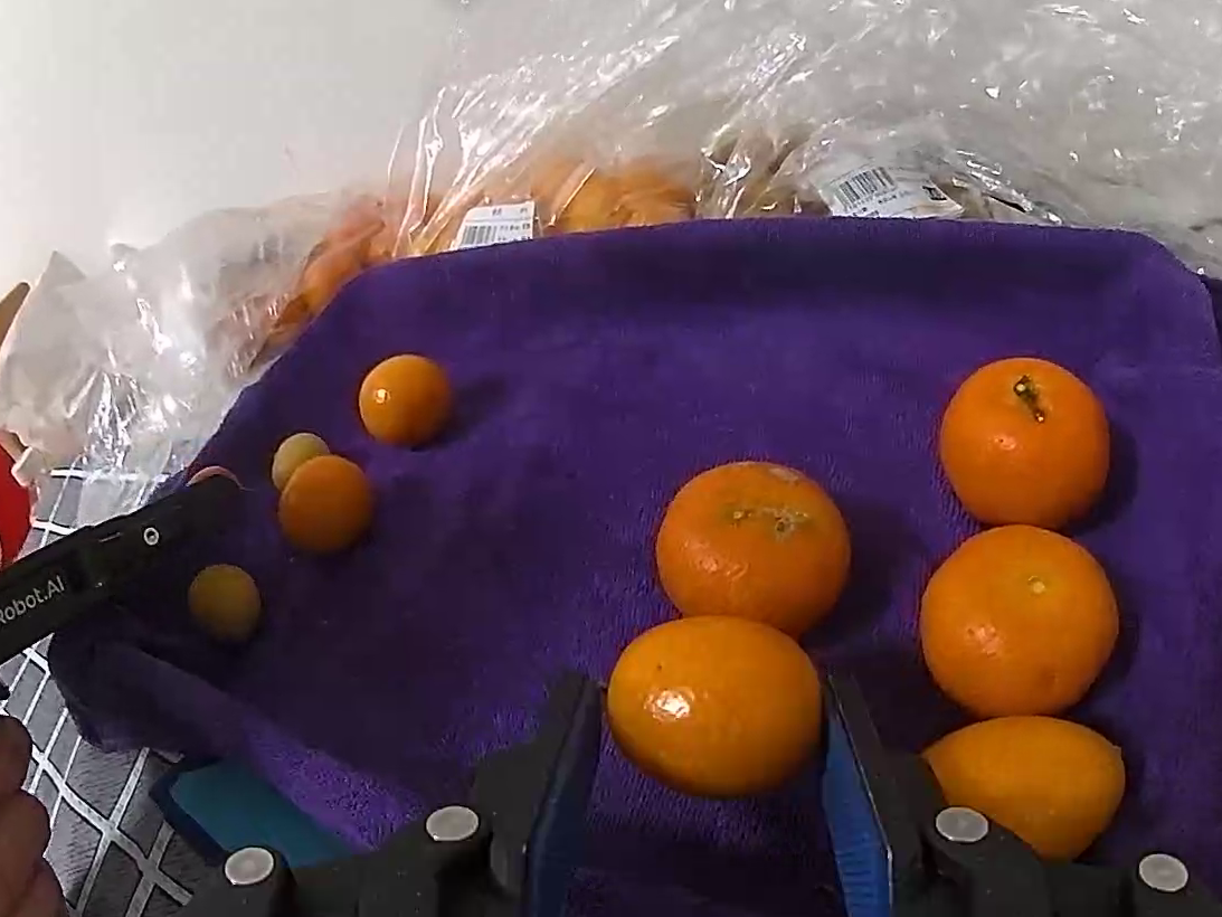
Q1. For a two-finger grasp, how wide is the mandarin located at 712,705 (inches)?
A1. From the image, the width of the mandarin located at 712,705 is estimated at 1.4 inches.

